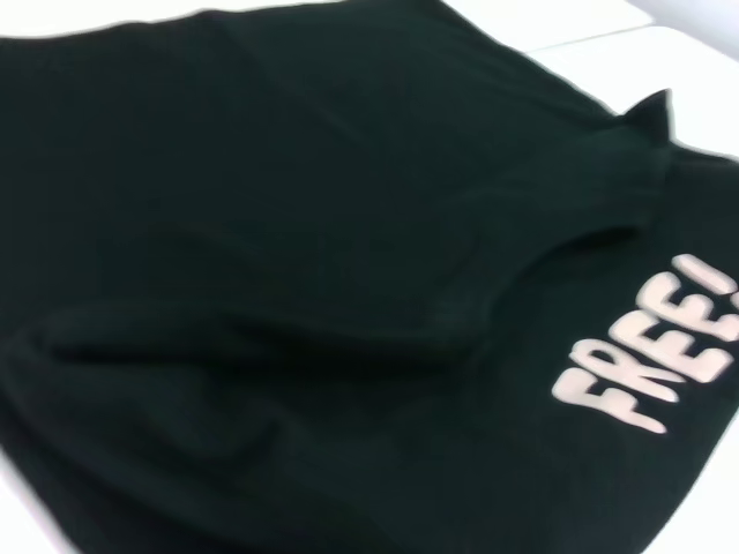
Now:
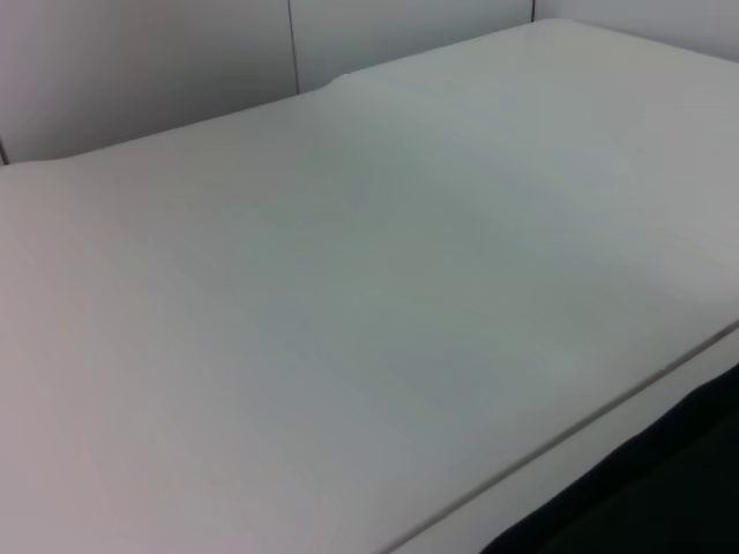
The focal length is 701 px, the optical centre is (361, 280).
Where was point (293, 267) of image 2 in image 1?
out of view
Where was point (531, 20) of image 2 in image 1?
out of view
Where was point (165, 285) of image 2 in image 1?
out of view
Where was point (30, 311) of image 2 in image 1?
out of view
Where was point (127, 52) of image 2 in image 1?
out of view
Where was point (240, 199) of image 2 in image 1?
out of view
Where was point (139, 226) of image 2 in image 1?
out of view
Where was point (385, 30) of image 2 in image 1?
out of view
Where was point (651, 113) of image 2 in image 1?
out of view
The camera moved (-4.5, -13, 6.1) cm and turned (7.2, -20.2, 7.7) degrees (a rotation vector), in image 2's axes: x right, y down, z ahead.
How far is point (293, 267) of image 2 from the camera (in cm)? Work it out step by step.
In image 1: out of view, so can't triangulate
Depth by eye ≈ 52.6 cm
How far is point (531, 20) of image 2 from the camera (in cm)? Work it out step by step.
In image 1: out of view, so can't triangulate
Depth by eye ≈ 102.7 cm
